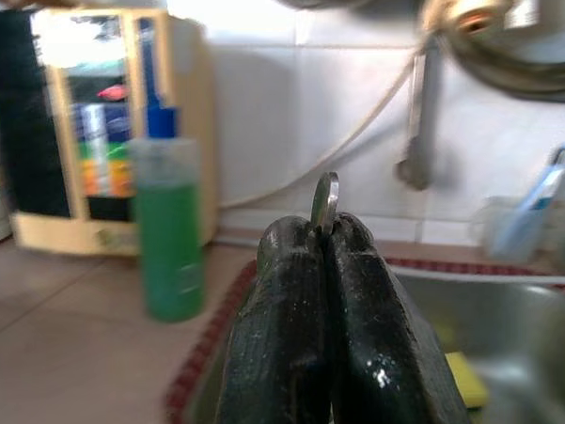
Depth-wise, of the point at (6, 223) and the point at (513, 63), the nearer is the point at (513, 63).
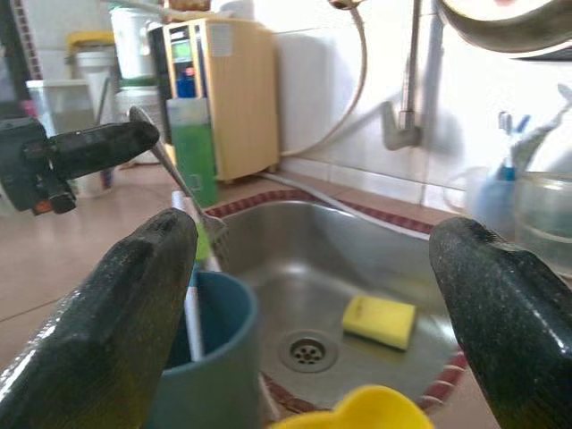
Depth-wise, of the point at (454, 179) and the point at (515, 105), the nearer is the point at (515, 105).
